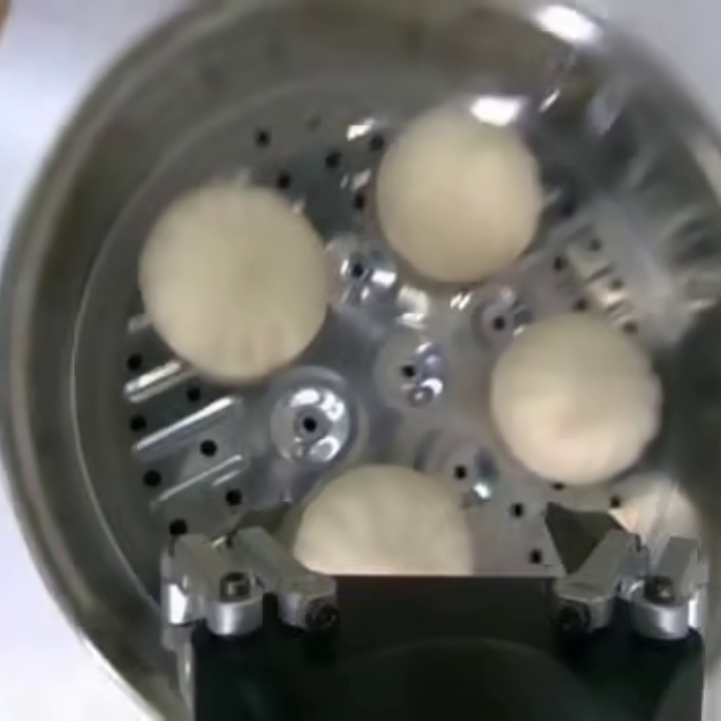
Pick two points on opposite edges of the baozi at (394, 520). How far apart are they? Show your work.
Actual span ≈ 6.7 cm
Edges: (298, 520), (465, 520)
Span in the image = 465 − 298 = 167 px
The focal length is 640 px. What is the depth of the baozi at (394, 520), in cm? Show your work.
Distance = focal length × actual span / span in the image = 640 × 6.7 / 167 = 25.7 cm
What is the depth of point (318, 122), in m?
0.297
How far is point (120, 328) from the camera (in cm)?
26.3
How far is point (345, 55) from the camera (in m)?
0.284
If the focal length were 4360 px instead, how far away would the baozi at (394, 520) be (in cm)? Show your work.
Distance = focal length × actual span / span in the image = 4360 × 6.7 / 167 = 174.9 cm
